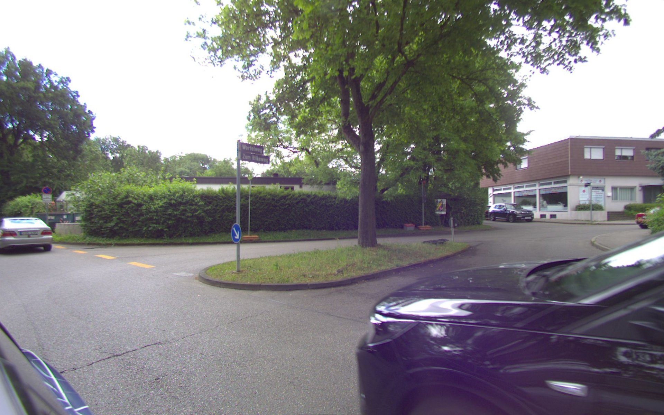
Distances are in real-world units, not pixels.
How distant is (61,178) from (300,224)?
32.3 metres

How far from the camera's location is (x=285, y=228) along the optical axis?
19392 millimetres

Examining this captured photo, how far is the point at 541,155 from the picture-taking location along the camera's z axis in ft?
109

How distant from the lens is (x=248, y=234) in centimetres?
1751

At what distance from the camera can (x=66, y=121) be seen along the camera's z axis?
3734cm

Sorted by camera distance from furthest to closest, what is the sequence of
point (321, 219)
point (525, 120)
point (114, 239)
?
1. point (321, 219)
2. point (114, 239)
3. point (525, 120)

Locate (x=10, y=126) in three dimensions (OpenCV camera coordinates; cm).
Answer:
(-3455, -854, 3772)

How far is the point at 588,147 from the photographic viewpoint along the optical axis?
30.2 metres

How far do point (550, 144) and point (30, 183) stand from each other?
52.2 m

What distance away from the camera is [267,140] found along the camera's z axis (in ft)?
93.1

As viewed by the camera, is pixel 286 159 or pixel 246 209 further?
pixel 286 159

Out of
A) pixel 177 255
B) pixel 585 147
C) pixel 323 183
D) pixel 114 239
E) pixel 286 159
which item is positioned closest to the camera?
pixel 177 255

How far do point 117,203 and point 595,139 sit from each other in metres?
36.7

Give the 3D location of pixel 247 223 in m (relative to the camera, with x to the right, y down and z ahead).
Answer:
(-4.27, 0.90, 18.46)

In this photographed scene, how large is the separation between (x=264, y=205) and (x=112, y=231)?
7558 mm

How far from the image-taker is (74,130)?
150 feet

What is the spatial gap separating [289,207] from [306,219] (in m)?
1.23

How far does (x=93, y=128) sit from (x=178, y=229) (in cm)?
3519

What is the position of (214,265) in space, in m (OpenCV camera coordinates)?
(-3.15, 1.63, 9.69)

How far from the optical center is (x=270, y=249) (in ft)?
46.6

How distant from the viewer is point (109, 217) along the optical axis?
1725 cm

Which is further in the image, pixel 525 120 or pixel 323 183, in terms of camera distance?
pixel 323 183

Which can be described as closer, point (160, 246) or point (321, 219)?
point (160, 246)
